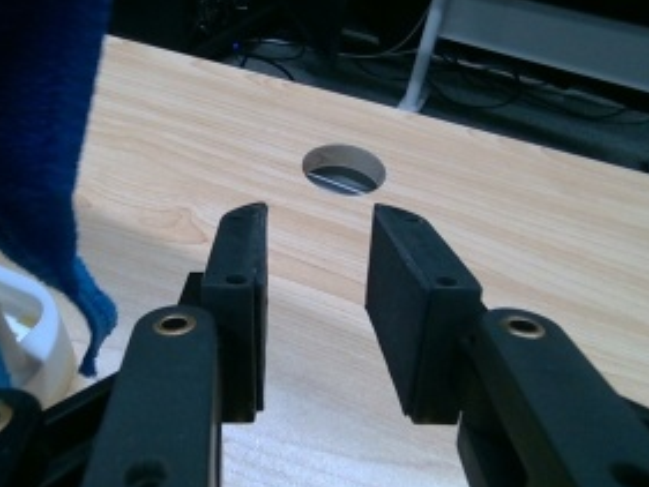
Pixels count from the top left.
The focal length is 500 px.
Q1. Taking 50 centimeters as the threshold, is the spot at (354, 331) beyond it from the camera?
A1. no

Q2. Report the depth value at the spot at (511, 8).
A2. ~133.0 centimeters

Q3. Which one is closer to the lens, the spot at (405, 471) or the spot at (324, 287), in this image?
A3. the spot at (405, 471)

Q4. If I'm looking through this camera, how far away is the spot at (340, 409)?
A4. ~19.3 centimeters

